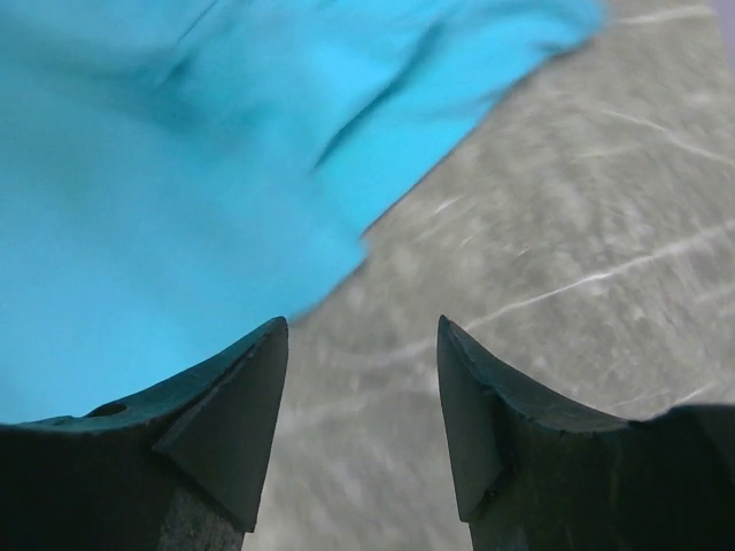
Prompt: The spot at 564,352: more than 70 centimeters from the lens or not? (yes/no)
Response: no

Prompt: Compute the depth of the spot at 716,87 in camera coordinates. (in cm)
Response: approx. 29.3 centimeters

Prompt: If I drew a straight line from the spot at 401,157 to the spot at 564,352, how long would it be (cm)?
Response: approx. 16.7 centimeters

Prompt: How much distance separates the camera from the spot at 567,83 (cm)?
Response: approx. 26.8 centimeters

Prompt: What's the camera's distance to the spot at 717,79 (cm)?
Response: approx. 29.3 centimeters

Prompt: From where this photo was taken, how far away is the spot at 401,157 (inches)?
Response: approx. 9.5 inches

